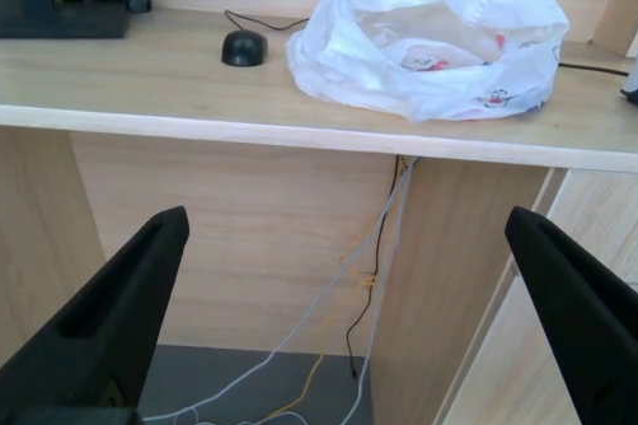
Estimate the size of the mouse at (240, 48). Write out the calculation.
Real size ≈ 5.2 cm
Opposite edges: (223, 48), (266, 48)
Size in the image = 266 - 223 = 43 px
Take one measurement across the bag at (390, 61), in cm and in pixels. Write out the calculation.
Real size ≈ 29.4 cm
Opposite edges: (289, 61), (558, 61)
Size in the image = 558 - 289 = 269 px
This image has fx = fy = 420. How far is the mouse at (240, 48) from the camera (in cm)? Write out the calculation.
Depth = focal length · real size / size in the image = 420 · 5.2 / 43 = 50.8 cm
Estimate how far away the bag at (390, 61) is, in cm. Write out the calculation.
Depth = focal length · real size / size in the image = 420 · 29.4 / 269 = 45.9 cm
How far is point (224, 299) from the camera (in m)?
1.171
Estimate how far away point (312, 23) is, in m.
0.440
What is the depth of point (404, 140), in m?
0.377
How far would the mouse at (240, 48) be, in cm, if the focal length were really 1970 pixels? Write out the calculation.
Depth = focal length · real size / size in the image = 1970 · 5.2 / 43 = 238.2 cm
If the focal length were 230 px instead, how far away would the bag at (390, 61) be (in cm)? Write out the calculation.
Depth = focal length · real size / size in the image = 230 · 29.4 / 269 = 25.1 cm
